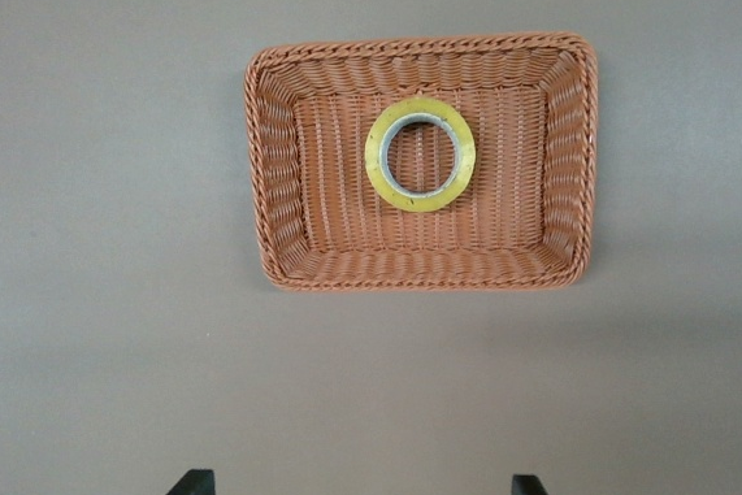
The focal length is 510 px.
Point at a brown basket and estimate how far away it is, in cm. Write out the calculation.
Location: (515, 233)
Edge pixels: (251, 161), (594, 161)
Size in the image = 594 − 251 = 343 px
Actual size ≈ 34.6 cm
Depth = focal length × actual size ÷ size in the image = 510 × 34.6 ÷ 343 = 51.4 cm
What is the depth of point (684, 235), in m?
0.562
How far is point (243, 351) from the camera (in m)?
0.635
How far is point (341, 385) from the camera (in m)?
0.636
